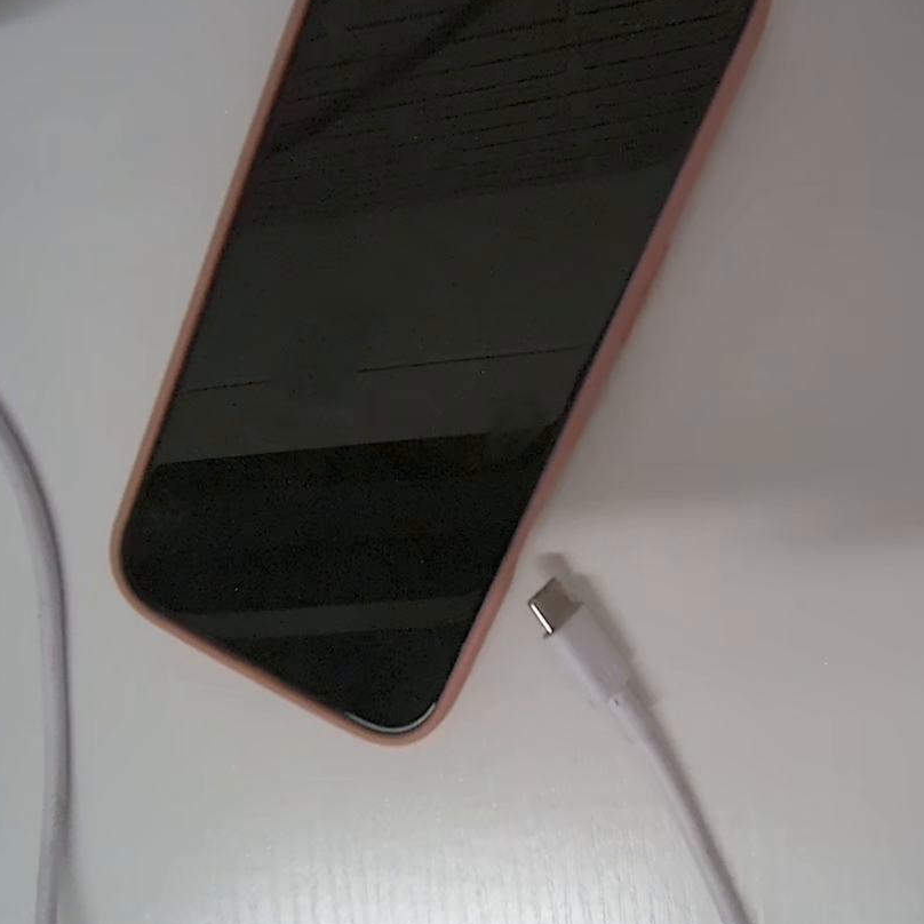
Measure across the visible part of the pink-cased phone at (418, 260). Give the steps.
Actual size ~ 7.9 cm
Endpoints: (232, 184), (624, 344)
Size in the image = sqrt((624 - 232)**2 + (344 - 184)**2) = 423 px
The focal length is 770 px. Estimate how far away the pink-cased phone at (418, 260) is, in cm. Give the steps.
Distance = focal length * actual size / size in the image = 770 * 7.9 / 423 = 14.4 cm
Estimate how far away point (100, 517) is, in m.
0.165
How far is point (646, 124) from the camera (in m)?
0.135
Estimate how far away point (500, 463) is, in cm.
14.5
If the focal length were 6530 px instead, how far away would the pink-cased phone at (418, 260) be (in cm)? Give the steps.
Distance = focal length * actual size / size in the image = 6530 * 7.9 / 423 = 122.0 cm
